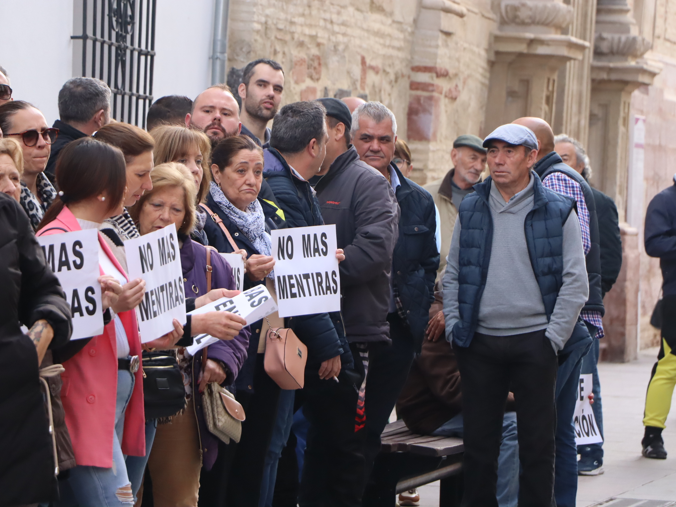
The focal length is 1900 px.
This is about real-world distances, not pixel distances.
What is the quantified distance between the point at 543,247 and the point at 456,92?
10864 millimetres

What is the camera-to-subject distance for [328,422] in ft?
28.5

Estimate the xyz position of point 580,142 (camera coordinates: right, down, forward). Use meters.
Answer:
(3.01, -1.38, 23.60)

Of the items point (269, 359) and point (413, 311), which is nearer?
point (269, 359)

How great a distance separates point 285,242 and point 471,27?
1241 cm

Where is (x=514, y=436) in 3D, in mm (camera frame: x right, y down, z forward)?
(890, 922, 9567)

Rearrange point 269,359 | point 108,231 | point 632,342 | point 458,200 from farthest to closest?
point 632,342 > point 458,200 > point 269,359 > point 108,231

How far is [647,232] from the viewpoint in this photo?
14280 mm

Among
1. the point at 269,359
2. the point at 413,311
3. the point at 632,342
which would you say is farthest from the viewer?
the point at 632,342

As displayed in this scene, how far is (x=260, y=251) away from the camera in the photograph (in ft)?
25.8

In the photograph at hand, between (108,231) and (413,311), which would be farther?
(413,311)

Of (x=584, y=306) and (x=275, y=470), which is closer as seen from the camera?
(x=275, y=470)

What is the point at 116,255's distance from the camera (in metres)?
6.26

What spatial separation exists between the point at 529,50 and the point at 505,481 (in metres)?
12.1

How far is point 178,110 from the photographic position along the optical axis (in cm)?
982

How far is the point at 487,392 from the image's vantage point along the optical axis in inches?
350

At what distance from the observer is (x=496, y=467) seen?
8929 mm

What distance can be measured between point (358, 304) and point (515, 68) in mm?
13062

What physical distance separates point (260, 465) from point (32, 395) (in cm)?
302

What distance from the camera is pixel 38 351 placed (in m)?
4.97

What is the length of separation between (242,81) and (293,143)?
91.9 inches

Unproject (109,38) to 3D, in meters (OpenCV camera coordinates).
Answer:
(-1.61, -1.52, 13.43)

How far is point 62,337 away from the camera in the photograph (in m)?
5.14
